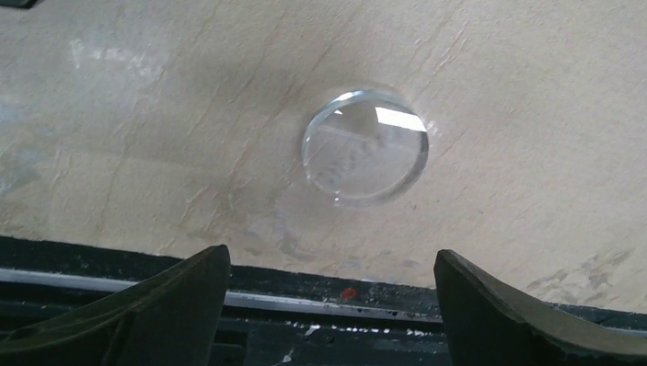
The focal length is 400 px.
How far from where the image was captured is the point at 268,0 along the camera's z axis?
144mm

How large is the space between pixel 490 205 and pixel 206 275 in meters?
0.159

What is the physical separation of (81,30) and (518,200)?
216 mm

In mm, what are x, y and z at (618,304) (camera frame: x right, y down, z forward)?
(236, 98, 298)

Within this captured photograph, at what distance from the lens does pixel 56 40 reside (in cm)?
14.3

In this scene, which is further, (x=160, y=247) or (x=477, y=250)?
(x=477, y=250)

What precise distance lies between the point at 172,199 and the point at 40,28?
8.0cm

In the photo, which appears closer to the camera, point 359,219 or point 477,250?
point 359,219

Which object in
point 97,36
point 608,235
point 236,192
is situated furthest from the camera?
point 608,235

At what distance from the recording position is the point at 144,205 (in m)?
0.186

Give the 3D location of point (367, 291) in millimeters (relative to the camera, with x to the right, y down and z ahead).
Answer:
(28, 68, 245)

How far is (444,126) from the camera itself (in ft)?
0.599

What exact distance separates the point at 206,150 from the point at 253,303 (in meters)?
0.108

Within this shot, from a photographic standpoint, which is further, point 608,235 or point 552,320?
point 608,235

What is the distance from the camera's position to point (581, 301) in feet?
0.938

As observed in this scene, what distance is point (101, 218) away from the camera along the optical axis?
187 mm

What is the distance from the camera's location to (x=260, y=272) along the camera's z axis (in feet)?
0.732

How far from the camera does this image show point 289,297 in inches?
9.46

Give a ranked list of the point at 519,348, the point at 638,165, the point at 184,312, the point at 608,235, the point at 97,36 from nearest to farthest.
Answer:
the point at 519,348 → the point at 184,312 → the point at 97,36 → the point at 638,165 → the point at 608,235

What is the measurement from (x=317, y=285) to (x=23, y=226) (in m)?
0.146

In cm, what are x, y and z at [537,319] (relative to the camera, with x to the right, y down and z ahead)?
(4.4, 2.8, 7.8)

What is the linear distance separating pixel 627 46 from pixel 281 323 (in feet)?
0.766

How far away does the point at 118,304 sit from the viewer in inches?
3.60
